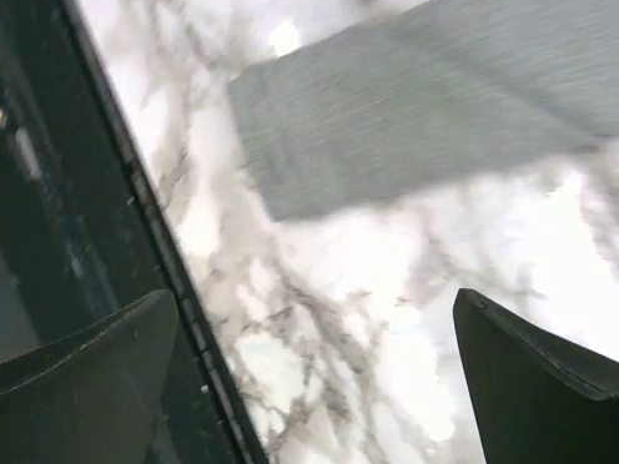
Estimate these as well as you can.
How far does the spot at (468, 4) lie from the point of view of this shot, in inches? 9.0 in
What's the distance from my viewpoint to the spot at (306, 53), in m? 0.255 m
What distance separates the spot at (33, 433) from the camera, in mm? 81 mm
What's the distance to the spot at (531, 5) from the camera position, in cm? 21.5 cm
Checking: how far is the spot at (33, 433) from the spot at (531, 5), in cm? 23.9 cm
